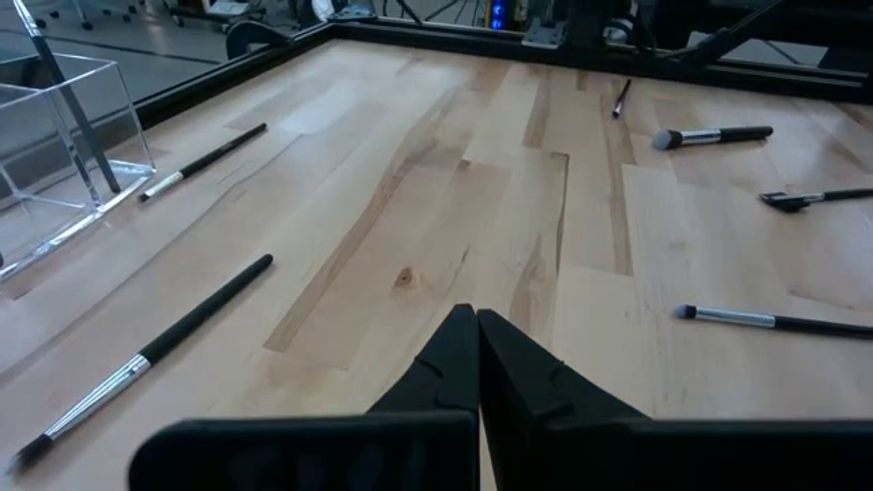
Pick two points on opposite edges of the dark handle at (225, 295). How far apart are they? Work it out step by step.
Actual span ~ 7.8 cm
Edge pixels: (146, 358), (271, 259)
Span in pixels = sqrt((271 - 146)**2 + (358 - 259)**2) = 159 px
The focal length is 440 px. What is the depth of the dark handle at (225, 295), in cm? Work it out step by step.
Depth = focal length * actual span / span in pixels = 440 * 7.8 / 159 = 21.6 cm
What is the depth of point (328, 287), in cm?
24.0
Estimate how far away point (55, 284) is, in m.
0.230
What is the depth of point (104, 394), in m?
0.179
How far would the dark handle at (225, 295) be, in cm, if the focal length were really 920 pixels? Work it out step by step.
Depth = focal length * actual span / span in pixels = 920 * 7.8 / 159 = 45.1 cm
